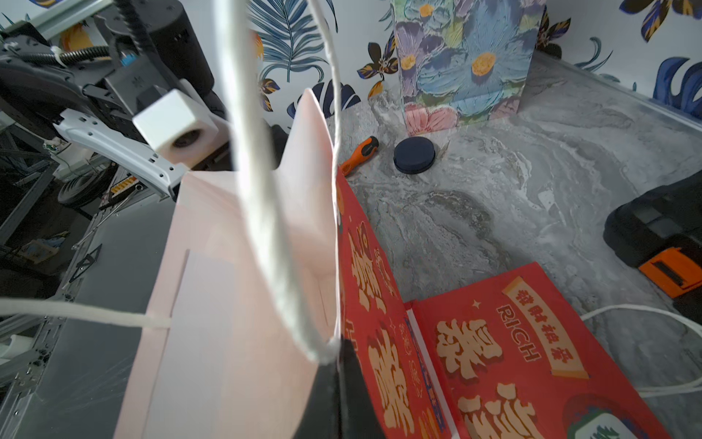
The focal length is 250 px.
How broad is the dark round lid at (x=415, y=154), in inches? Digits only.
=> 3.1
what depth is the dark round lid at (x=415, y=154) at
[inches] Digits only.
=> 19.3
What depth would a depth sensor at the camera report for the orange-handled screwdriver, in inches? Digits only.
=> 21.2
